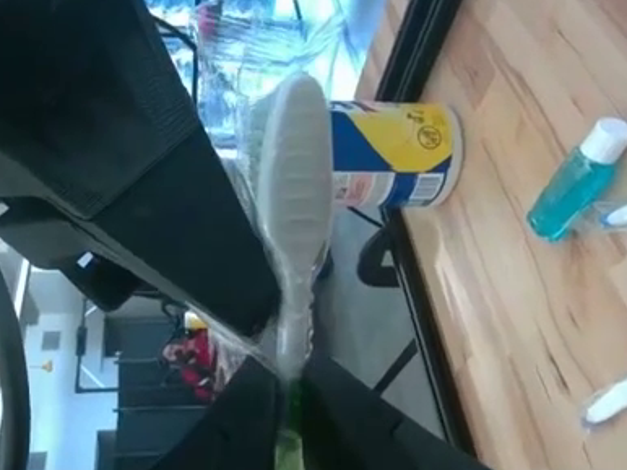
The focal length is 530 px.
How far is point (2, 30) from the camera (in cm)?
9.5
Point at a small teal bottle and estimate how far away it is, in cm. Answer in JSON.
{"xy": [582, 179], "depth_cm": 34.2}
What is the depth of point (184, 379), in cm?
406.0
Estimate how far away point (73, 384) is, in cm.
429.2
